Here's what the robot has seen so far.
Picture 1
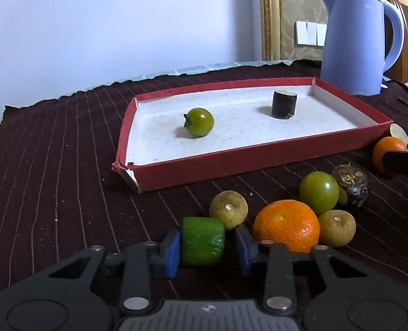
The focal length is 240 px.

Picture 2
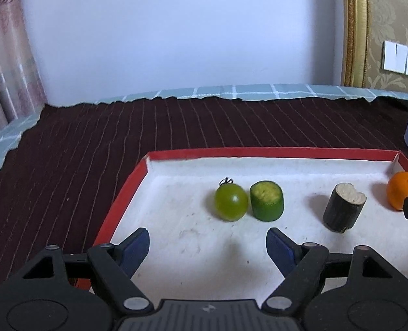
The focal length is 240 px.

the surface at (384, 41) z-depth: 18.9in
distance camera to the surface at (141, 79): 32.9in
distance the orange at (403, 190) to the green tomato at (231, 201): 7.1in
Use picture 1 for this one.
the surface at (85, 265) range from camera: 3.2in
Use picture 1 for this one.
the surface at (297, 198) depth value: 7.6in
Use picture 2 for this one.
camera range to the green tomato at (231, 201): 8.3in
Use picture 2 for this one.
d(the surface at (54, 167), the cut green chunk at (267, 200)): 12.7in
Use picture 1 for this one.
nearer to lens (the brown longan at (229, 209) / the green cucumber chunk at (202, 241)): the green cucumber chunk
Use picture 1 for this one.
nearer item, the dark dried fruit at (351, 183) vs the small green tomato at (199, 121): the dark dried fruit
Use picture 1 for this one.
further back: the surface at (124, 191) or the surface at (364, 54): the surface at (364, 54)
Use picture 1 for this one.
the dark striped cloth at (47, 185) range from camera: 9.1in
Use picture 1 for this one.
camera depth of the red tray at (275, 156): 8.7in
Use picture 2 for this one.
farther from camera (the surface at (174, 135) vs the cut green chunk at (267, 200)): the surface at (174, 135)
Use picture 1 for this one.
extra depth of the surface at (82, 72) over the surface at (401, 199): 25.5in
